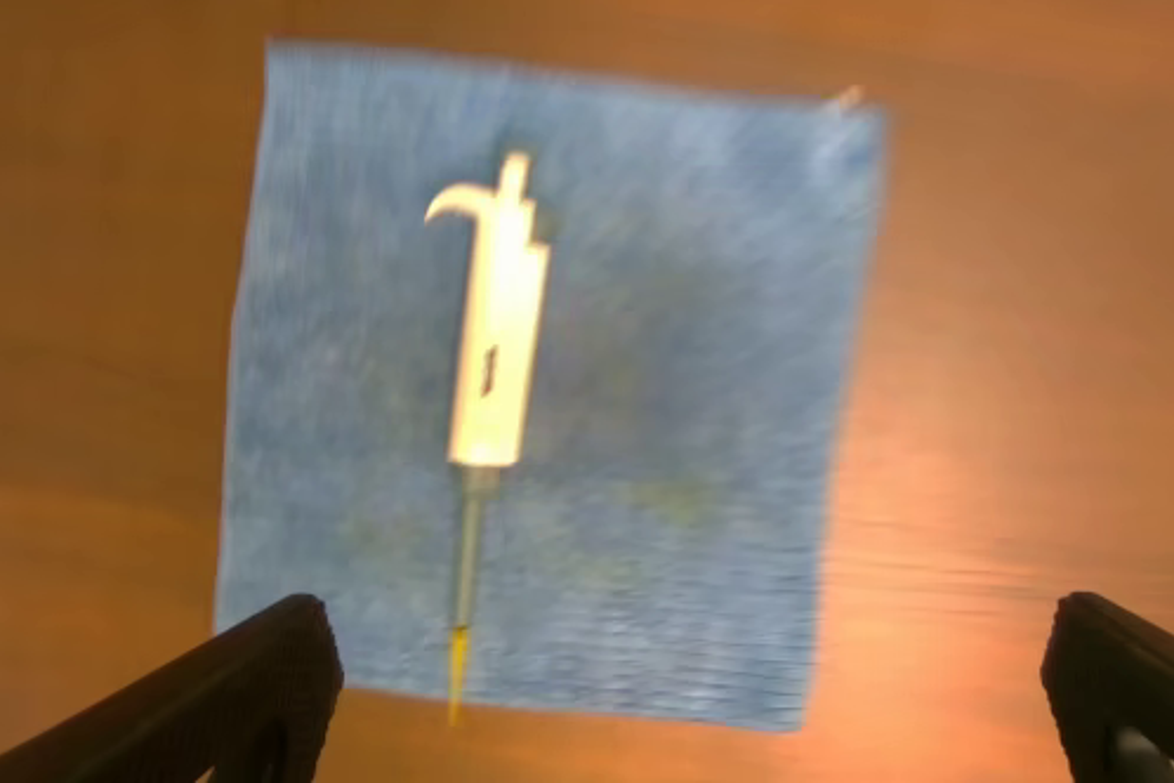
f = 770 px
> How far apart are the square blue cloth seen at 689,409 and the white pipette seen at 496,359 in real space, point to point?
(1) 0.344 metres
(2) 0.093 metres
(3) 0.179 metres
(2) 0.093 metres
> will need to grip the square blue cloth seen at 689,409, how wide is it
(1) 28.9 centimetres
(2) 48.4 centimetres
(1) 28.9 centimetres
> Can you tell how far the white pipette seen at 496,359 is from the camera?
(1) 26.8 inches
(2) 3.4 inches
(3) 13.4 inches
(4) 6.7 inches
(3) 13.4 inches
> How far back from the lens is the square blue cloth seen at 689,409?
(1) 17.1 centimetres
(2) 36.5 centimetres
(2) 36.5 centimetres
